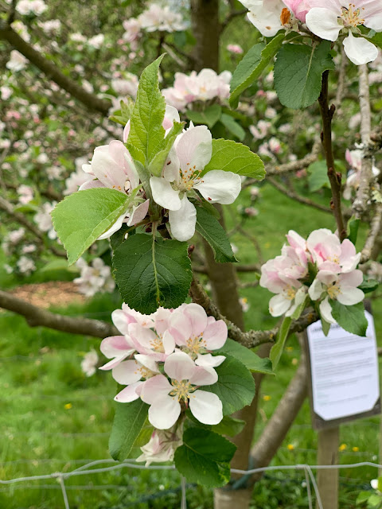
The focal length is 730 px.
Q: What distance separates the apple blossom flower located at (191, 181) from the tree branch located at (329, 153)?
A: about 0.128 m
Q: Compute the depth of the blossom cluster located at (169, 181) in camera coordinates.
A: about 0.325 m
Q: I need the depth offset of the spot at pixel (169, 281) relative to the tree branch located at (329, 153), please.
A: about -0.102 m
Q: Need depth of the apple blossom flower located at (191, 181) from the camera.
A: about 0.336 m
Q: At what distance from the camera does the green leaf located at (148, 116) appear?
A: about 0.323 m
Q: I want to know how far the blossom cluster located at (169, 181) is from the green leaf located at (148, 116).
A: about 0.030 m
